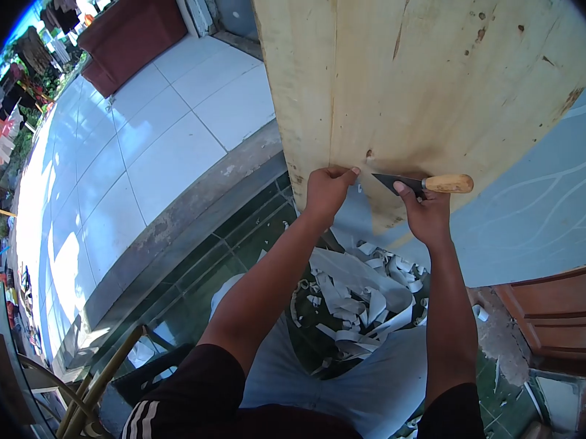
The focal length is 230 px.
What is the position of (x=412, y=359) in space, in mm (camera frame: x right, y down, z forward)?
(284, 339, 410)

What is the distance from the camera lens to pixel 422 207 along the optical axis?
0.312m

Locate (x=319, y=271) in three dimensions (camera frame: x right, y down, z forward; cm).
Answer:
(9.9, 19.1, 82.1)

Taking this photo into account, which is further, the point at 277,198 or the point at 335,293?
the point at 277,198

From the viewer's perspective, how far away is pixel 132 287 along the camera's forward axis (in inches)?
25.87

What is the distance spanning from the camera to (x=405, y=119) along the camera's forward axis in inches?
9.92

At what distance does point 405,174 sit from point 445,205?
8.7 cm

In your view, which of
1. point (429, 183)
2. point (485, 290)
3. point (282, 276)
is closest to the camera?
point (429, 183)

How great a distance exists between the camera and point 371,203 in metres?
0.516

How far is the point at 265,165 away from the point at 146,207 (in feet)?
1.589

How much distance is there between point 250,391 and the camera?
0.386 m

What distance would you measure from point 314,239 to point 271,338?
27.6cm

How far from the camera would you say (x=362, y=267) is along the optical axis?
79.5 cm

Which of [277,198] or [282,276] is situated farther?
[277,198]

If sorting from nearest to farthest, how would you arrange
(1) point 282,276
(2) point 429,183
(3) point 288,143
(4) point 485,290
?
(2) point 429,183 → (1) point 282,276 → (3) point 288,143 → (4) point 485,290

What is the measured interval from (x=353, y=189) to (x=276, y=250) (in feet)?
0.834

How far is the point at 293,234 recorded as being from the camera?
36.7 cm

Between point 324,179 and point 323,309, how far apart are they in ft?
1.828

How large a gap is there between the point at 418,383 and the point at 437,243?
1.166 ft

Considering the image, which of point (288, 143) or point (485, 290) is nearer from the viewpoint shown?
point (288, 143)

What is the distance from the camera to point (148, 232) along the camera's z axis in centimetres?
69.3

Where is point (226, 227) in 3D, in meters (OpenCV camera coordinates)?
(-0.263, 0.030, 0.866)

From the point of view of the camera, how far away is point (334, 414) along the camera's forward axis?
36.2 centimetres
